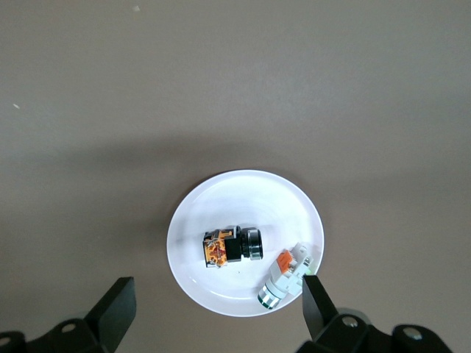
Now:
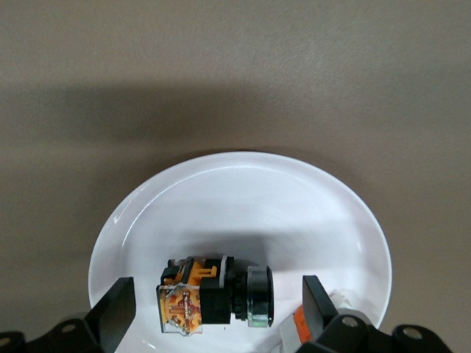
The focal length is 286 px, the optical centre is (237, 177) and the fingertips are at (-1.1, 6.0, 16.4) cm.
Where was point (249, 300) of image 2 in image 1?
[249, 246]
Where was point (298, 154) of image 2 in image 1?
[268, 169]
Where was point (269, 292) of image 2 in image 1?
[259, 240]
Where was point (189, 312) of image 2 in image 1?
[219, 254]
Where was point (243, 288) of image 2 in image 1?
[246, 240]
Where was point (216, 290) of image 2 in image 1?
[232, 239]
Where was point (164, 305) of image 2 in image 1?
[207, 251]
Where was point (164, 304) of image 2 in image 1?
[207, 250]
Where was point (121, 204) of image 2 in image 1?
[182, 202]
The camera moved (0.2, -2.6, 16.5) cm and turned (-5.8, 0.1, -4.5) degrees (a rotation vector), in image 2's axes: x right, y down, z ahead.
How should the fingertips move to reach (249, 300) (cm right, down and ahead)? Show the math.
Same point in image 1: (249, 246)
Lens distortion: small
Without the rotation = (249, 246) rotated by (5.8, -0.1, 4.5) degrees = (244, 217)
Parallax in y = 217 - 300 = -83 px
Pixels from centre = 217 - 177 = 40 px
Depth = (focal length × move down - pixels from centre × move ahead) / parallax = (286 × (-2.6) - 40 × 16.5) / (-83) = (-743.6 - 660) / (-83) = -1403.6 / (-83) = 16.9 cm
Right of the camera = (x - centre x) × depth / focal length = (249 - 237) × 16.9 / 286 = 0.7 cm
Down from the camera = (y - centre y) × depth / focal length = (300 - 177) × 16.9 / 286 = 7.3 cm
From the fingertips = (right, down, depth) - fingertips = (0.7, 7.3, 16.9) - (-1.1, 6.0, 16.4) = (1.8, 1.3, 0.5) cm
If I closed now, would that point be between the fingertips? maybe
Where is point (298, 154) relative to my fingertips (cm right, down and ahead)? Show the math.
Same point in image 1: (268, 169)
Lens distortion: small
Without the rotation = (268, 169) rotated by (5.8, -0.1, 4.5) degrees = (269, 142)
Parallax in x = 269 - 298 = -29 px
Pixels from centre = 269 - 237 = 32 px
Depth = (focal length × move right - pixels from centre × move ahead) / parallax = (286 × 0.2 - 32 × 16.5) / (-29) = (57.2 - 528) / (-29) = -470.8 / (-29) = 16.2 cm
Right of the camera = (x - centre x) × depth / focal length = (298 - 237) × 16.2 / 286 = 3.5 cm
Down from the camera = (y - centre y) × depth / focal length = (154 - 177) × 16.2 / 286 = -1.3 cm
From the fingertips = (right, down, depth) - fingertips = (3.5, -1.3, 16.2) - (-1.1, 6.0, 16.4) = (4.6, -7.3, -0.2) cm
If I closed now, would that point be between the fingertips? no
